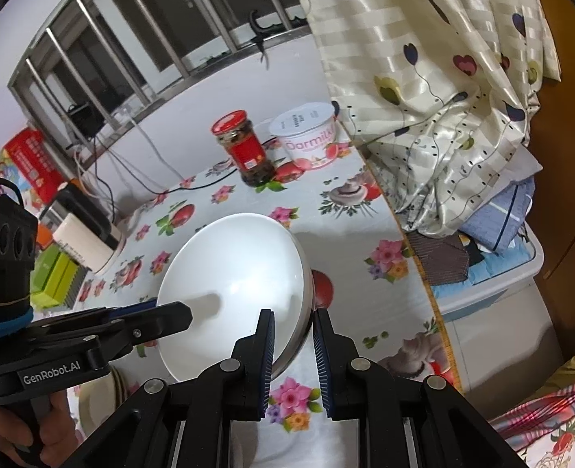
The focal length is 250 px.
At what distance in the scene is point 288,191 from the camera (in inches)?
16.19

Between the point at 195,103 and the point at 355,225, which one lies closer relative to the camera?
the point at 355,225

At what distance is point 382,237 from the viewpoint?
281mm

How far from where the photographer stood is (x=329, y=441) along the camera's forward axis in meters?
0.164

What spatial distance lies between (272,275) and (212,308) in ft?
0.173

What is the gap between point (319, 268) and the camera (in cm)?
29.1

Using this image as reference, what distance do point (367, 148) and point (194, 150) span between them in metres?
0.476

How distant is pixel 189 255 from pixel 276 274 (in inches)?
2.59

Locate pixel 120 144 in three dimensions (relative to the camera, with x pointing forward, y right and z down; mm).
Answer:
(613, -511, -285)

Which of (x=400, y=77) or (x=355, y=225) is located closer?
(x=355, y=225)

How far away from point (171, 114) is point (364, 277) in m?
0.637

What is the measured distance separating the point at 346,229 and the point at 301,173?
0.164 m

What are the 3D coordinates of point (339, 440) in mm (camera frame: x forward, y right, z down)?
(162, 46, 180)

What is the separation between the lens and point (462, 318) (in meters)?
0.730

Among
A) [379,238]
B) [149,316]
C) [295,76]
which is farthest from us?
[295,76]

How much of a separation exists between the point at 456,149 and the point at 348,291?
0.347m

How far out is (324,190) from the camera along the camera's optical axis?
0.379 m

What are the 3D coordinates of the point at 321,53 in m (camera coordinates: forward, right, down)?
(0.441, 0.072, -0.395)

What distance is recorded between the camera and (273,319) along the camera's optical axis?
0.112 m

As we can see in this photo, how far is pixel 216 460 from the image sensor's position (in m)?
0.037

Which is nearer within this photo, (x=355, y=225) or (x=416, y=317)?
(x=416, y=317)

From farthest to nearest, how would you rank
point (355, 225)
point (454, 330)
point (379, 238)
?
point (454, 330) → point (355, 225) → point (379, 238)

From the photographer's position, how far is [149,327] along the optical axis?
12.3 centimetres
